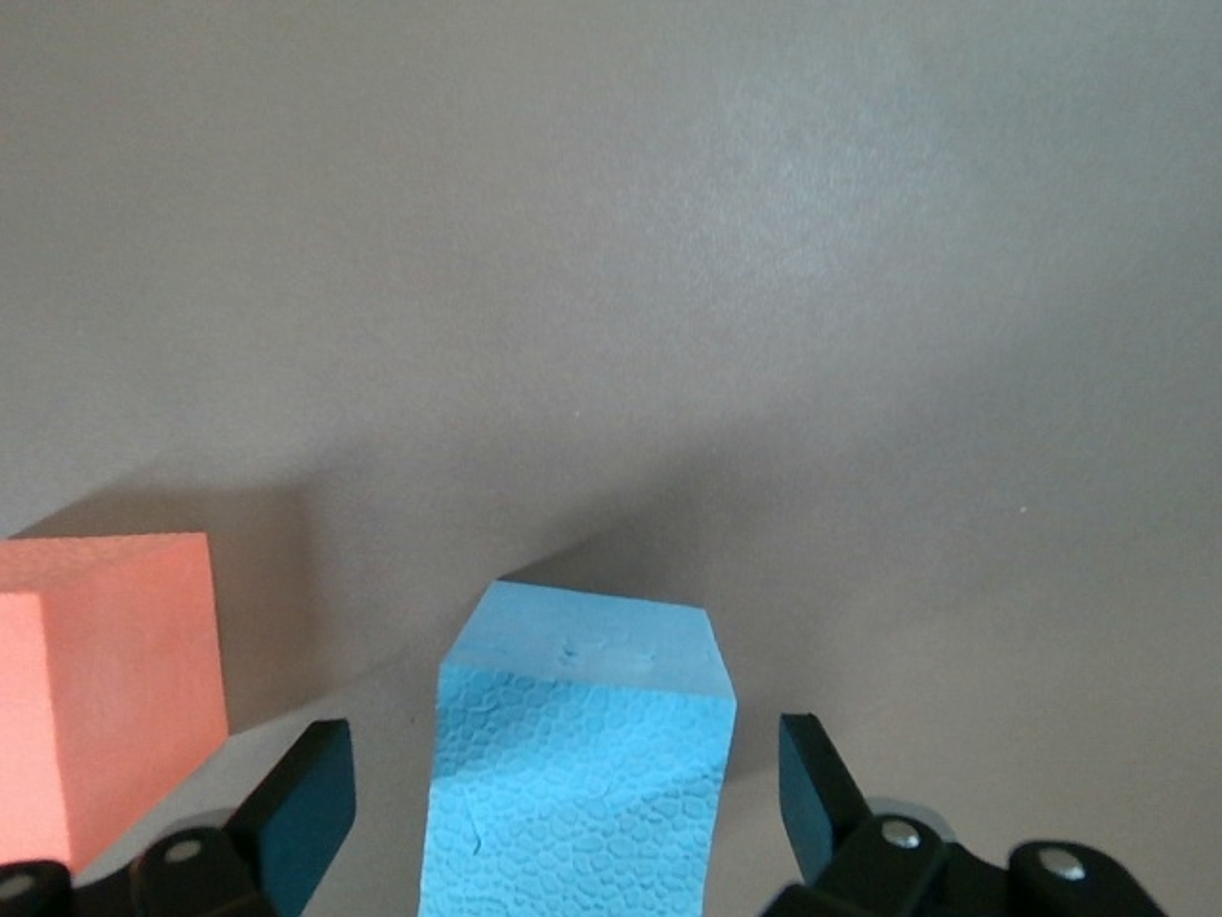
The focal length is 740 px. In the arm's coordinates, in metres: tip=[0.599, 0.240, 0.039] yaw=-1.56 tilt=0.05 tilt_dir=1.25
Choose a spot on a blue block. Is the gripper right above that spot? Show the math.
Blue block: at (577, 767)
Going straight down, the gripper lands at: (566, 730)
Gap right in the image ≈ 0.005 m
Gap up in the image ≈ 0.003 m
Image right, in the arm's axes = (cos(yaw), sin(yaw)) = (cos(-1.56), sin(-1.56)) = (0.011, -1.000)
Image up, in the arm's axes = (-sin(yaw), cos(yaw)) = (1.000, 0.011)
Move = gap right × image right + gap up × image up = 0.005 × (0.011, -1.000) + 0.003 × (1.000, 0.011) = (0.003, -0.005) m
New position = tip + move = (0.599, 0.240) + (0.003, -0.005) = (0.602, 0.235) m
Length of the move = √(0.003² + (-0.005)²) = 0.006 m
Lined up (within 0.02 m)? 0.006 < 0.02, so yes
